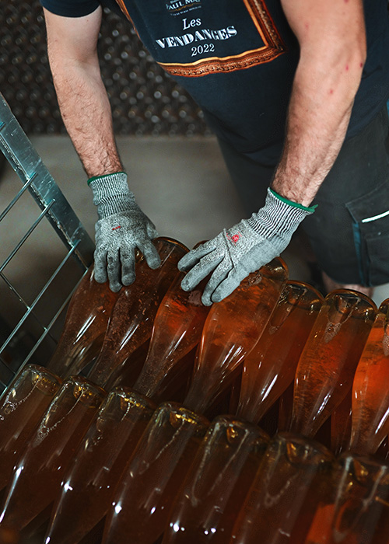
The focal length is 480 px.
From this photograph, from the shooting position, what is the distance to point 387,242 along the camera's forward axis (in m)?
1.18

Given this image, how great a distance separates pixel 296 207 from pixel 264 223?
66mm

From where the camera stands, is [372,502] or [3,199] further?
[3,199]

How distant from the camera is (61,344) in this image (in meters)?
0.63

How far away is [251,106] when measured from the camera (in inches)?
40.7

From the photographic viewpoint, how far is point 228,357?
0.55 metres

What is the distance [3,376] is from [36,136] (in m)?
1.82

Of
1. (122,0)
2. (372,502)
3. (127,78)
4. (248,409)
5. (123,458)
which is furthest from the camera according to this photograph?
(127,78)

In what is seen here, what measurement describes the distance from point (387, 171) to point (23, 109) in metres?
1.64

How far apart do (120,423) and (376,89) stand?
2.94ft

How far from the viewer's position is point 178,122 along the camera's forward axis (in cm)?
202

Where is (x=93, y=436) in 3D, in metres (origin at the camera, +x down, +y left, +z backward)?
(0.15, 0.09, -0.45)

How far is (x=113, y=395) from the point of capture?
0.47 metres

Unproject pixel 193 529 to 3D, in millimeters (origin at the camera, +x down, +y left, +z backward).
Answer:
(207, 1, -388)

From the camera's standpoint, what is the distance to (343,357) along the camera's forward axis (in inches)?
19.9

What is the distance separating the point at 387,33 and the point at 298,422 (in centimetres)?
86

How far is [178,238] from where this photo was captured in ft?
5.70

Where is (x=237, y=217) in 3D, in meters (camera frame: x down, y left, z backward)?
(-0.20, -0.16, -1.77)

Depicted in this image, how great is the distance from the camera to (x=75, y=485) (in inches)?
17.2

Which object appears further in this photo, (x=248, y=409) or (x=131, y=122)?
(x=131, y=122)

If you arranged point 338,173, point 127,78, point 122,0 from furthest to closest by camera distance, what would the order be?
point 127,78
point 338,173
point 122,0

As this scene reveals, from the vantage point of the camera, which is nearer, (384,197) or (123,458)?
(123,458)

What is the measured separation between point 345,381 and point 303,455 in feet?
0.42
